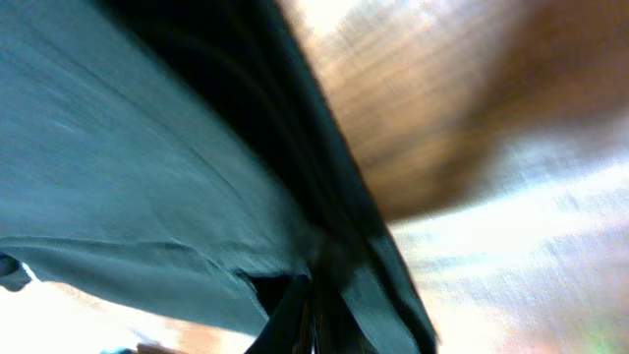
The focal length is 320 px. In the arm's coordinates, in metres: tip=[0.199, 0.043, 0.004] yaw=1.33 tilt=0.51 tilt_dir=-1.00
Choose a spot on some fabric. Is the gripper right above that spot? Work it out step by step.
Fabric: pixel (182, 188)
Going straight down, the gripper lands at: (322, 263)
Gap right in the image: about -0.054 m
Gap up in the image: about 0.009 m
Image right, in the arm's axes = (cos(yaw), sin(yaw)) = (cos(1.33), sin(1.33)) = (0.238, 0.971)
Image up, in the arm's axes = (-sin(yaw), cos(yaw)) = (-0.971, 0.238)
Move = gap right * image right + gap up * image up = -0.054 * (0.238, 0.971) + 0.009 * (-0.971, 0.238) = (-0.022, -0.050) m
Goal = tip + move = (0.199, 0.043) + (-0.022, -0.050) = (0.177, -0.007) m
Distance to move = sqrt((-0.022)^2 + (-0.050)^2) = 0.055 m
Lined up (within 0.02 m)? 0.055 >= 0.02, so no
